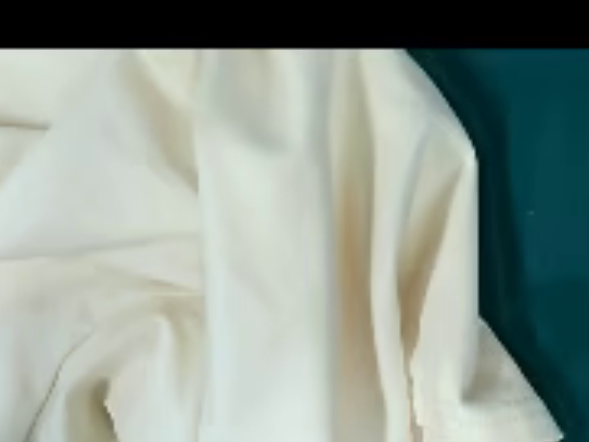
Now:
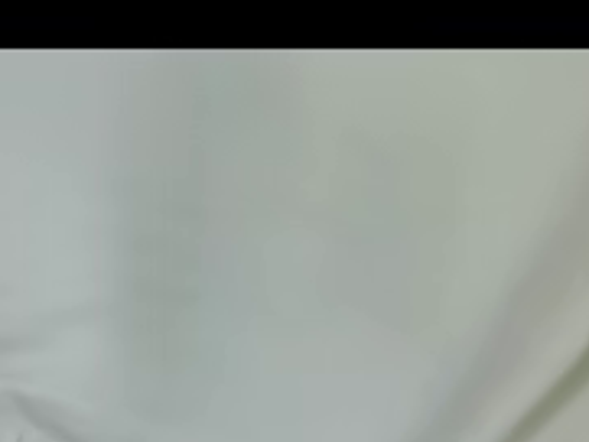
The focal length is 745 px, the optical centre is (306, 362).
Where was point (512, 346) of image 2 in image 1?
out of view
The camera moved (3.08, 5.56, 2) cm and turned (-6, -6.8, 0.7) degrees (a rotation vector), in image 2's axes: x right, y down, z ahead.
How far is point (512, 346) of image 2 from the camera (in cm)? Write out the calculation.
In image 1: out of view, so can't triangulate
Depth ≈ 32.3 cm
